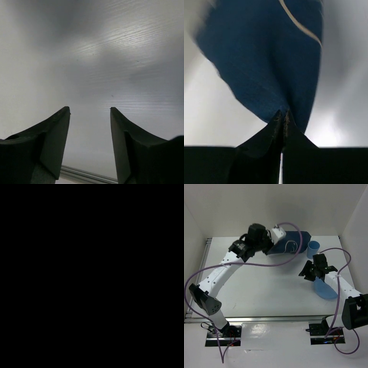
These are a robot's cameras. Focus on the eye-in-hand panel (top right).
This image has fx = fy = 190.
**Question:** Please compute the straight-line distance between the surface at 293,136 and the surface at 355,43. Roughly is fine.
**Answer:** 39 cm.

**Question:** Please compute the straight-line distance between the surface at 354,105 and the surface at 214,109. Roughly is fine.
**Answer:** 38 cm.

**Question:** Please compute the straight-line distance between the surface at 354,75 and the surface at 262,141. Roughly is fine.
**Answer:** 38 cm.

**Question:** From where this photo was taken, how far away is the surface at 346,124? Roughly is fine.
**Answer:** 40 cm.

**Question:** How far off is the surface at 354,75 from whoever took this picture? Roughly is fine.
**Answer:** 41 cm.

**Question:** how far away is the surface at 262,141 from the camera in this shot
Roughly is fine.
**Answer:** 9 cm.

